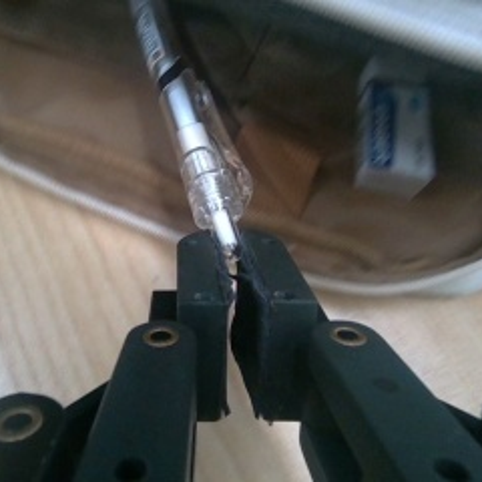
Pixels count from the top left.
Input: width of the small white eraser @ column 392, row 125 (cm)? Answer in JSON.
Output: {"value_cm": 2.0}
Input: Which one's further back, the case @ column 65, row 141 or the pen @ column 189, row 121? Answer in JSON.
Output: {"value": "case"}
Input: Guess how far the small white eraser @ column 392, row 125 is from the lens. Answer in cm. Answer in JSON.
Output: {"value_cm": 12.5}
